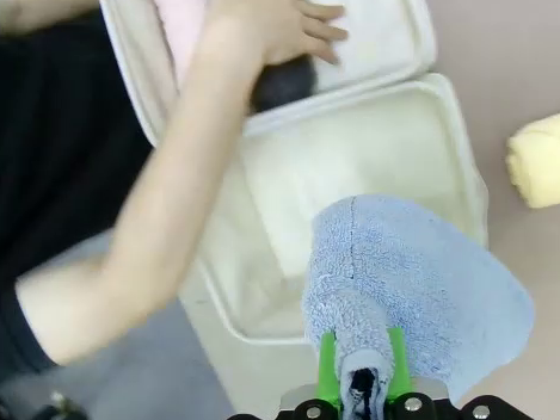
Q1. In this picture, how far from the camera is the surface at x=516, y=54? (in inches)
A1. 15.3

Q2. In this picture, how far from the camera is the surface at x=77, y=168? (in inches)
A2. 17.8

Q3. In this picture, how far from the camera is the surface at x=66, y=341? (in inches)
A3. 14.1

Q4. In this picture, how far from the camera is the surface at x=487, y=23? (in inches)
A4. 15.3

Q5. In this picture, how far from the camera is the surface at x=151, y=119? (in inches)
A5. 16.6

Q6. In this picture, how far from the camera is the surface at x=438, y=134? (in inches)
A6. 17.5

